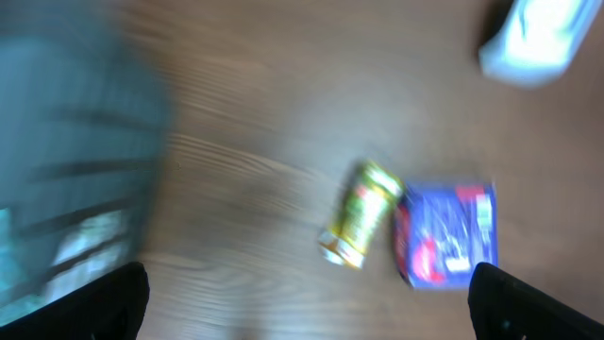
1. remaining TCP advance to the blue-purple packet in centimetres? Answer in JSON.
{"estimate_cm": 25.1}
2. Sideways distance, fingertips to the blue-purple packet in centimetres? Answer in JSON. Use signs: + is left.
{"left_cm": -18.0}
